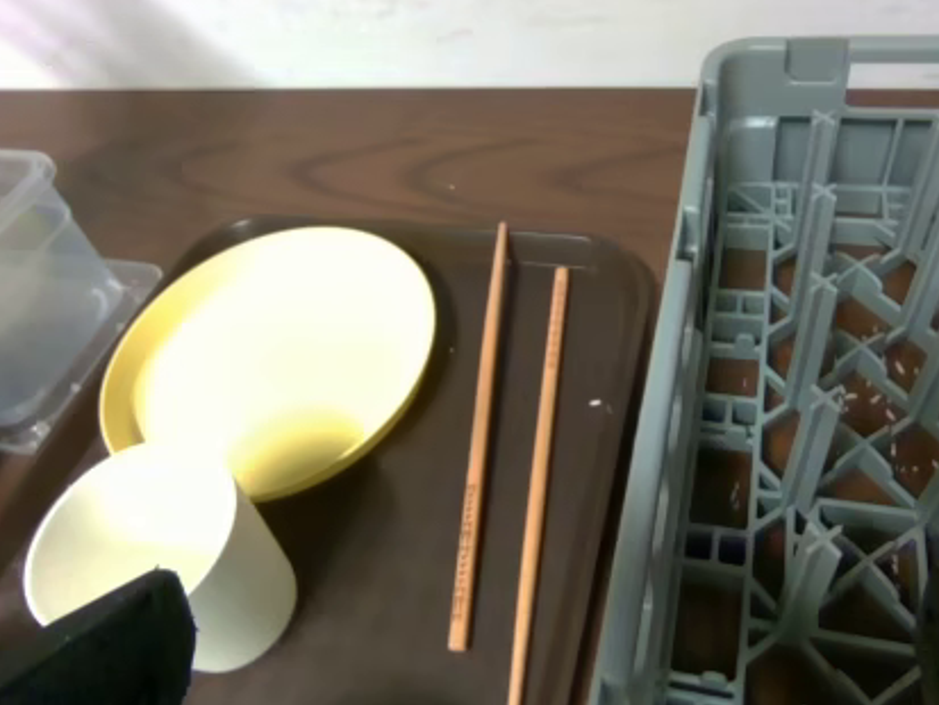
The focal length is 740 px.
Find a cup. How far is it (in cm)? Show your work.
Pixel: (153, 512)
Edge pixels: (45, 516), (294, 590)
Size in the image = √((294 - 45)² + (590 - 516)²) = 260 px
Real size ≈ 9.8 cm
Distance from the camera = focal length · real size / size in the image = 740 · 9.8 / 260 = 27.9 cm
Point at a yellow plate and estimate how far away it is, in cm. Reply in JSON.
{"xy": [264, 369], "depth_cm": 41.1}
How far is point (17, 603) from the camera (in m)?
0.346
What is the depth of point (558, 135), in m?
0.514
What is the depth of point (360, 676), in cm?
30.2
